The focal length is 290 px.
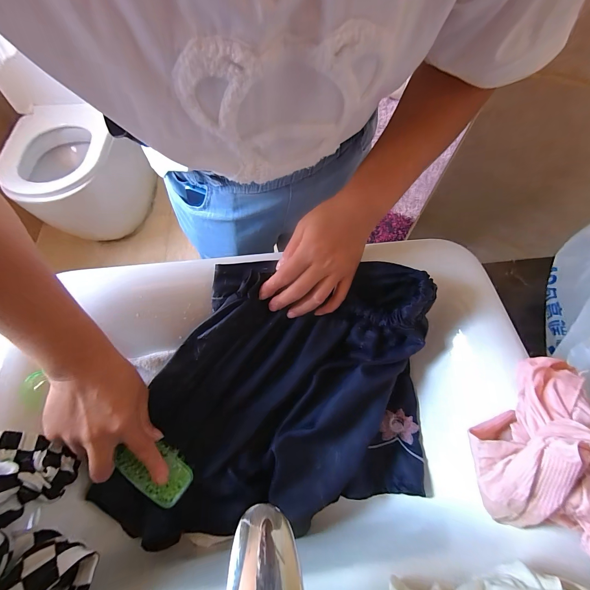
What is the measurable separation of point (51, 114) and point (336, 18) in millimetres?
1417

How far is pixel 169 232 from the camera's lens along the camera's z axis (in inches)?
51.37

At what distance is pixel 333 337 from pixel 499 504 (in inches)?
8.05

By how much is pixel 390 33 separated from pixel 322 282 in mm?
201

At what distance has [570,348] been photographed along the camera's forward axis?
1.058 ft

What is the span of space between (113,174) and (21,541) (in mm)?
1106

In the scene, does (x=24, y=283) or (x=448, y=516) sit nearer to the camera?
(x=24, y=283)

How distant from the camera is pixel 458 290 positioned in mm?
351

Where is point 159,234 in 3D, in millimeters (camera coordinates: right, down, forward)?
(-619, -275, 1300)

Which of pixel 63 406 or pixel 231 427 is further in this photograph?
pixel 231 427

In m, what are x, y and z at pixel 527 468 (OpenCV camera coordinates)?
(0.176, 0.131, 0.216)

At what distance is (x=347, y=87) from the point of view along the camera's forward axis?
20.9cm

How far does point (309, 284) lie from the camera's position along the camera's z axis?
30.7 cm

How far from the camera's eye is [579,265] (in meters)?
0.363

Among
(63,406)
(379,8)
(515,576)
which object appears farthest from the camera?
(63,406)

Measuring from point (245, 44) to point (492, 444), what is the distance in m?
0.343

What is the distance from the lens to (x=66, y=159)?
1.105m

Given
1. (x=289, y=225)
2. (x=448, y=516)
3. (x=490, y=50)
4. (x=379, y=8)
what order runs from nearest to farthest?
(x=379, y=8) → (x=490, y=50) → (x=448, y=516) → (x=289, y=225)

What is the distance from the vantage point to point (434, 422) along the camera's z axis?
1.111 ft

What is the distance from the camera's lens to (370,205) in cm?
29.9

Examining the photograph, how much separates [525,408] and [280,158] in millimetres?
301

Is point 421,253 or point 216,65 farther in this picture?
point 421,253

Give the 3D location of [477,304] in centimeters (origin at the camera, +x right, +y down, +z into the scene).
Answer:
(21.4, 1.1, 33.5)
